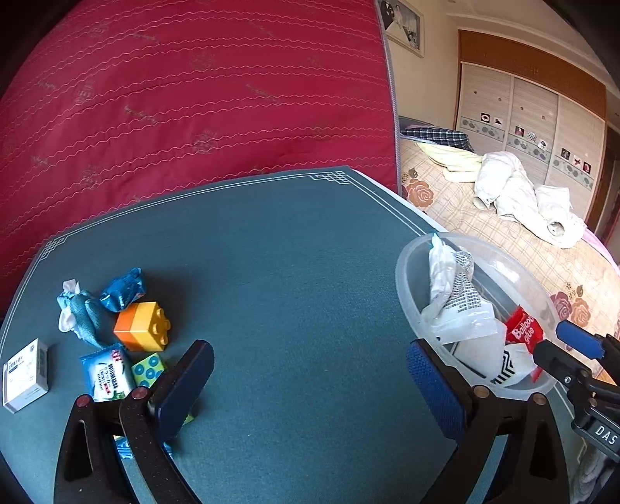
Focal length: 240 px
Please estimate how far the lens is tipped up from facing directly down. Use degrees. 53
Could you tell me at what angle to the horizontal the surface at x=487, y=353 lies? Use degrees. 9
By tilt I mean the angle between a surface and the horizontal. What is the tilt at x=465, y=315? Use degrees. 51
